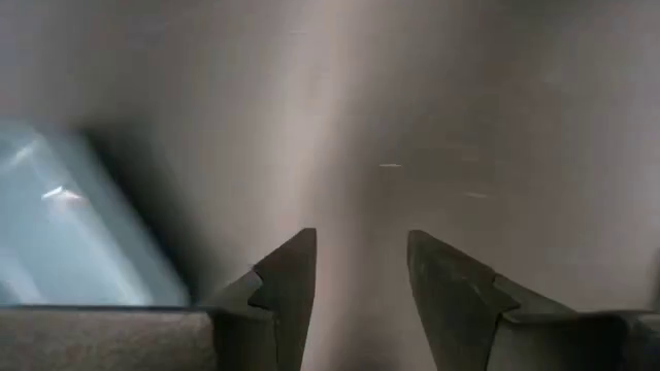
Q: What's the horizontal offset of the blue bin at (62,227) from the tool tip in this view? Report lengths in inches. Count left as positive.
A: +9.0
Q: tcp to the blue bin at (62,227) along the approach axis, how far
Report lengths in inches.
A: 5.6
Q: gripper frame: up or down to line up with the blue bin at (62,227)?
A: down
